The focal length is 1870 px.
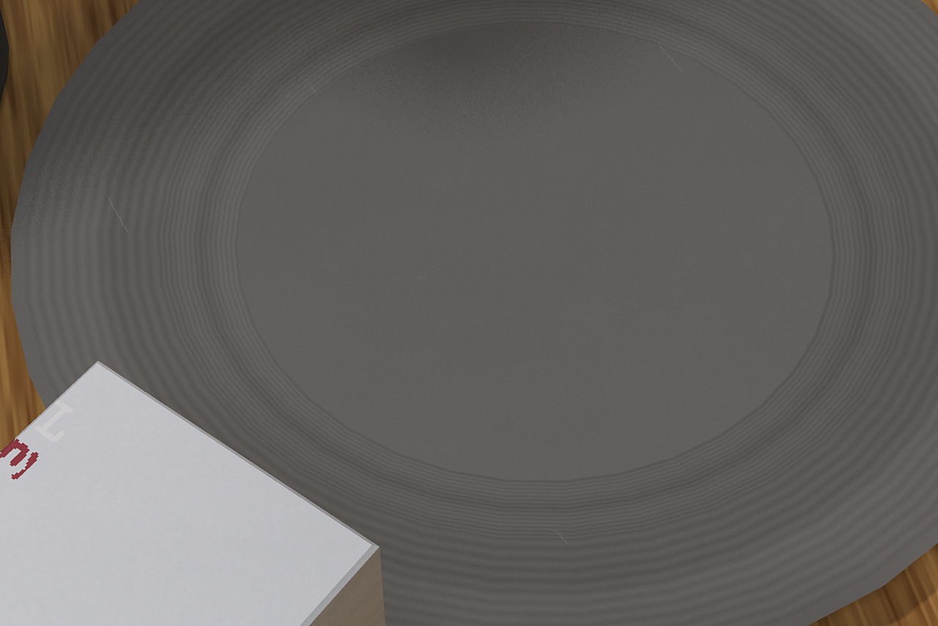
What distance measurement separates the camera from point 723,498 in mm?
425

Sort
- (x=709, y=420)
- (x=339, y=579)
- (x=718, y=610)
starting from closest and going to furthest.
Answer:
(x=339, y=579), (x=718, y=610), (x=709, y=420)

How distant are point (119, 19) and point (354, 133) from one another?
0.276 feet

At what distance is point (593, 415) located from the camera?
1.461 ft

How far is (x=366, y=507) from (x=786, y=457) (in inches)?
3.84

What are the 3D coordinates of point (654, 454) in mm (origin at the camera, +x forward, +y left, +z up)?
(439, -43, -33)

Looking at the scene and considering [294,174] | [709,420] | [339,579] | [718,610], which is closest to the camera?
[339,579]

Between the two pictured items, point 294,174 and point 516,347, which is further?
point 294,174

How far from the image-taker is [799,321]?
0.462m

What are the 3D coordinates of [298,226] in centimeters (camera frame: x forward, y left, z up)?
(48.1, 4.4, 2.2)

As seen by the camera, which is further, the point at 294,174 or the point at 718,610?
the point at 294,174

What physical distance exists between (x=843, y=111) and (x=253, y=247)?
6.32 inches

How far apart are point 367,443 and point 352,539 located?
0.157 meters

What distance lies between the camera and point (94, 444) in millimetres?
293

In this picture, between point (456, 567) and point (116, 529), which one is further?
point (456, 567)

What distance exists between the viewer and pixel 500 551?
0.415 metres

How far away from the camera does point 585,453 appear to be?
0.439 metres

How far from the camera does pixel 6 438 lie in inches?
17.57

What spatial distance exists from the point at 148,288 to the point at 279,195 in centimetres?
4.7

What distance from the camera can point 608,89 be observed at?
511mm

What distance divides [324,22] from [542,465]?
15.4 cm

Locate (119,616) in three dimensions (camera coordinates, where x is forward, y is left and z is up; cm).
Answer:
(27.5, 5.1, -4.5)

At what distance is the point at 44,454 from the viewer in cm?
29.2
